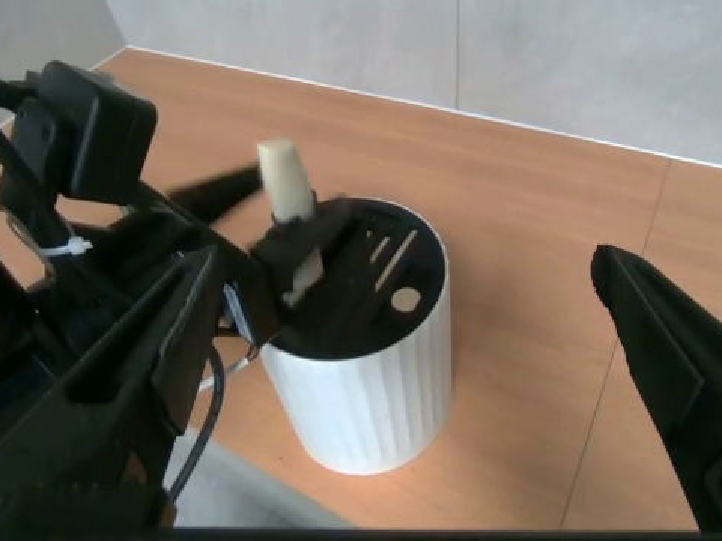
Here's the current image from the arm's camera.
Operator: Can you tell if the spot at pixel (x=54, y=343) is closer to the camera than the spot at pixel (x=358, y=77)?
Robot: Yes
Operator: Give me the range from the camera to the spot at pixel (x=214, y=36). Use cm.
Robot: 95.6 cm
Operator: Compute the depth of the spot at pixel (x=662, y=188) in camera coordinates. Use cm.
Robot: 61.4 cm
Operator: Distance from camera to the spot at pixel (x=394, y=120): does it exceed 50 cm?
Robot: Yes
Operator: Say the depth of the spot at pixel (x=397, y=355). Use cm.
Robot: 31.9 cm
Operator: What's the depth of the spot at pixel (x=239, y=398) in this frame? Use cm.
Robot: 51.2 cm
Operator: Let me check the distance from the spot at pixel (x=54, y=343) to the spot at pixel (x=397, y=355). Use cm.
Robot: 19.0 cm
